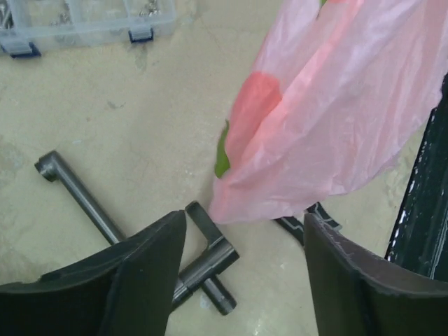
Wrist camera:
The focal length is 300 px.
(1) How should I move, left or right, to get my gripper in line with the black table rail near [441, 175]?
a: left
b: right
Solution: b: right
(2) Distance from the jaw tips to the black table rail near [441, 175] along the approach axis?
a: 10.4 cm
b: 18.9 cm
Solution: b: 18.9 cm
